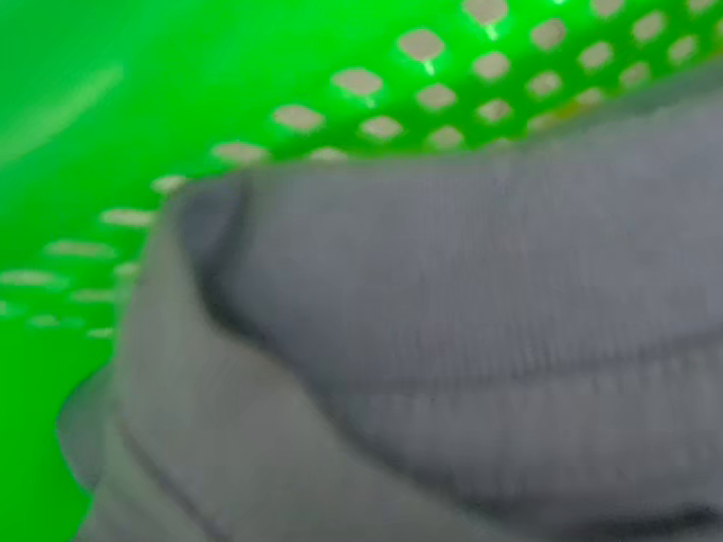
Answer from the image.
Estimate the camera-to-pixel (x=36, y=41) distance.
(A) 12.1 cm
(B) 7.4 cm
(B)
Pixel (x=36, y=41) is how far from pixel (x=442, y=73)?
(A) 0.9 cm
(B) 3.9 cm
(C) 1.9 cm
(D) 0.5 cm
(B)
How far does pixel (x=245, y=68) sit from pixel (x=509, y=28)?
2.8 cm
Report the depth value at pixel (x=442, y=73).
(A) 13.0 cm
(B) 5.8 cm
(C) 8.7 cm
(C)
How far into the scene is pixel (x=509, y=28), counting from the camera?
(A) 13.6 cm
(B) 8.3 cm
(B)
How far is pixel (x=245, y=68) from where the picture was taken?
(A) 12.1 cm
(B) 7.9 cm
(B)
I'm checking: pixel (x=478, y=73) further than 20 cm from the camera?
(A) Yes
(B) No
(B)
